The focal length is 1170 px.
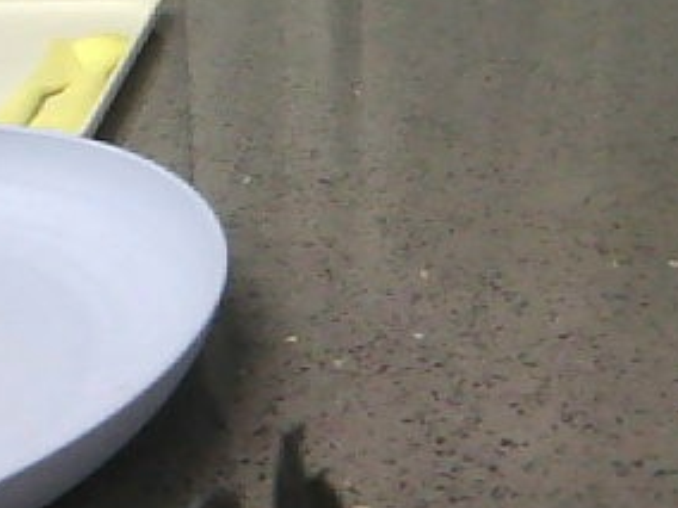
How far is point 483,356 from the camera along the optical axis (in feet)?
1.018

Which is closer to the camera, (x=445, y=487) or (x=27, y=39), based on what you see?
(x=445, y=487)

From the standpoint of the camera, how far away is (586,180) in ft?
1.364

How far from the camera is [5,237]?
14.16 inches

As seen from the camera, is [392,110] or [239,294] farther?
[392,110]

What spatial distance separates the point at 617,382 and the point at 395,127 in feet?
0.634

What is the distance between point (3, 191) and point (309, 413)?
144 mm

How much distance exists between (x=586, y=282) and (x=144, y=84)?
0.247m

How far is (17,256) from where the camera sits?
0.353 metres

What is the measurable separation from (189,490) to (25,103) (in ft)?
0.859

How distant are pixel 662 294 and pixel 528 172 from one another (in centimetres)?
9.5

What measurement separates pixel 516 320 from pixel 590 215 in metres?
0.076

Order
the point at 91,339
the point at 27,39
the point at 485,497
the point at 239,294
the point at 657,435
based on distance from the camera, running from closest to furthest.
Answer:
the point at 485,497, the point at 657,435, the point at 91,339, the point at 239,294, the point at 27,39

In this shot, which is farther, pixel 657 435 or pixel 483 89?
pixel 483 89

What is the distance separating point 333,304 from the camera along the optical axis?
0.337 metres

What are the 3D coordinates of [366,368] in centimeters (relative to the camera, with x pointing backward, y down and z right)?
(-30.5, 3.0, 0.7)

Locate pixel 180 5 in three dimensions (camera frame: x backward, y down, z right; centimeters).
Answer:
(-64.0, -13.6, -8.7)

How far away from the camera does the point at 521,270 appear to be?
1.162 ft

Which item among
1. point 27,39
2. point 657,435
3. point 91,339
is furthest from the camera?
point 27,39

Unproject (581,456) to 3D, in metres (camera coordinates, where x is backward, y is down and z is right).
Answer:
(-0.271, 0.046, 0.054)

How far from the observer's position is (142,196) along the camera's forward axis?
1.113 ft

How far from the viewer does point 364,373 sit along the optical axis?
0.302m

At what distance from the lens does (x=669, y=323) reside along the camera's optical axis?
326 millimetres
